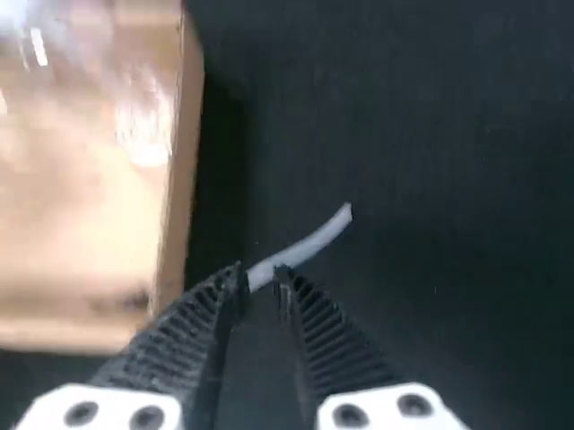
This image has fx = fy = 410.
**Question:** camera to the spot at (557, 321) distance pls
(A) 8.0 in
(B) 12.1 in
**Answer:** (A) 8.0 in

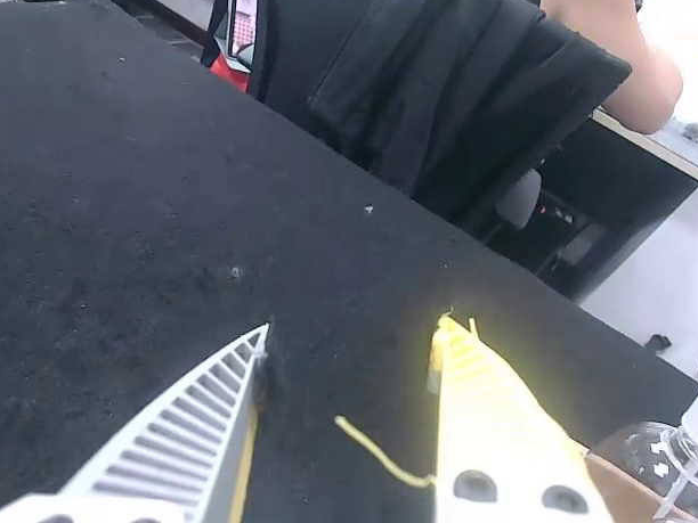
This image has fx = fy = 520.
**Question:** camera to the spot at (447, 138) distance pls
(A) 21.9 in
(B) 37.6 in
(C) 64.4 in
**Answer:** (A) 21.9 in

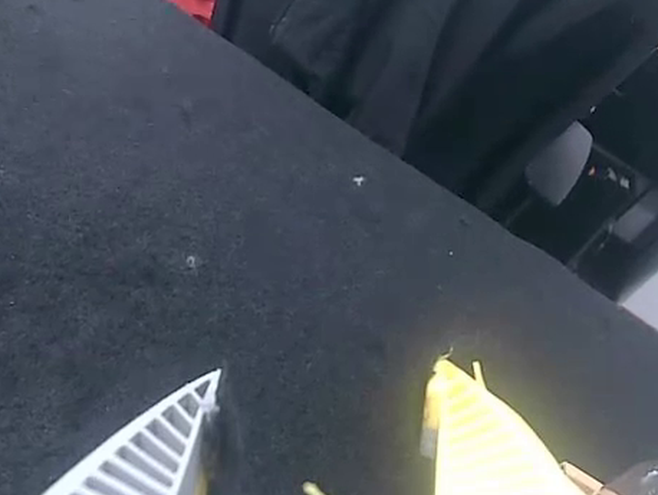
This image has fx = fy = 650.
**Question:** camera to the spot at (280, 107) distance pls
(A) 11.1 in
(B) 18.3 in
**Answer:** (B) 18.3 in

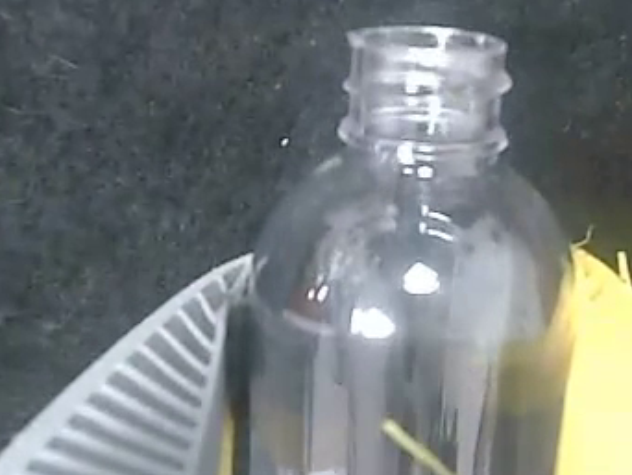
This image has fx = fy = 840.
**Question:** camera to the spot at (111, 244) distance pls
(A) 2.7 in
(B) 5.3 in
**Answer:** (B) 5.3 in

